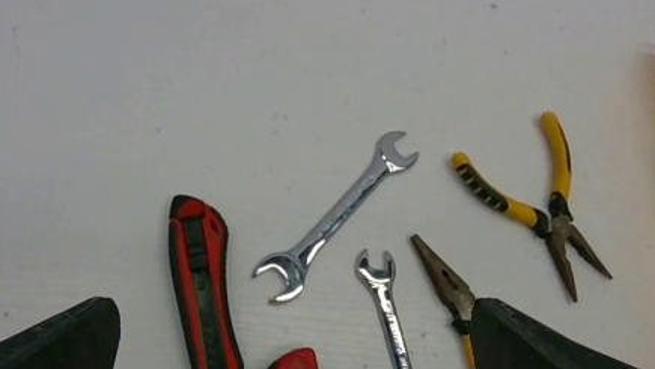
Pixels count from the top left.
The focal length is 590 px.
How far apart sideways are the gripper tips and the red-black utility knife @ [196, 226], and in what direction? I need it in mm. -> Left: 72 mm
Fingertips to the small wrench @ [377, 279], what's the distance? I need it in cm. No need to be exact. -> 28 cm
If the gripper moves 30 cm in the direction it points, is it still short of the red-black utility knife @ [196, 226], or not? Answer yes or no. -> No
